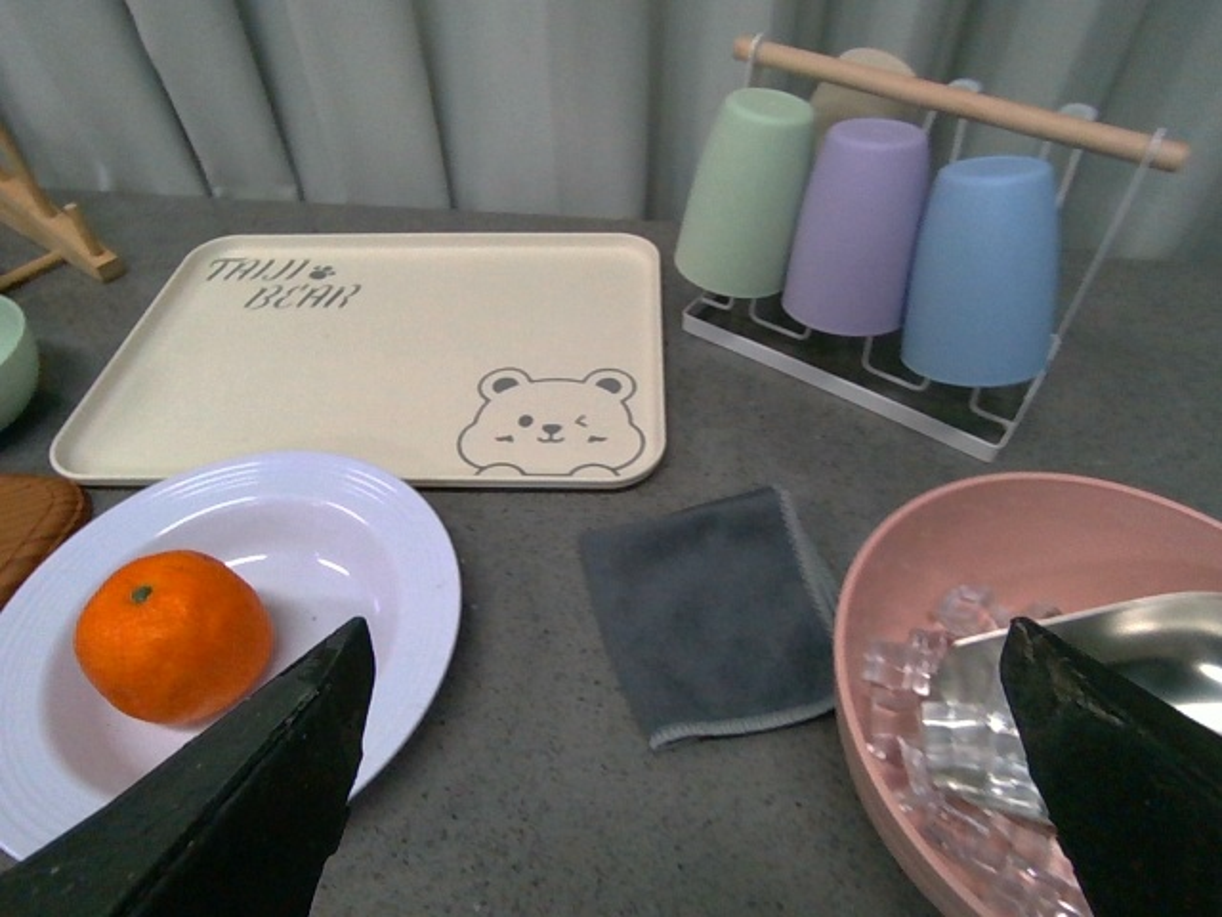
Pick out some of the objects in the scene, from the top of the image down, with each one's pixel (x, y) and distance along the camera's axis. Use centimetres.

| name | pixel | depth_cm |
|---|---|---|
| plastic cup | [833, 104] | 46.2 |
| plastic cup | [743, 205] | 45.1 |
| wooden stand | [63, 234] | 61.0 |
| plastic cup | [852, 249] | 42.6 |
| plastic cup | [984, 283] | 39.1 |
| green bowl | [18, 344] | 47.3 |
| cream bear tray | [426, 360] | 53.8 |
| cup drying rack | [869, 373] | 51.0 |
| brown woven coaster | [37, 512] | 43.3 |
| white plate | [325, 541] | 41.7 |
| pink bowl | [1074, 543] | 33.6 |
| dark gray cloth | [715, 618] | 38.4 |
| orange fruit | [172, 637] | 31.7 |
| metal scoop | [1169, 644] | 28.1 |

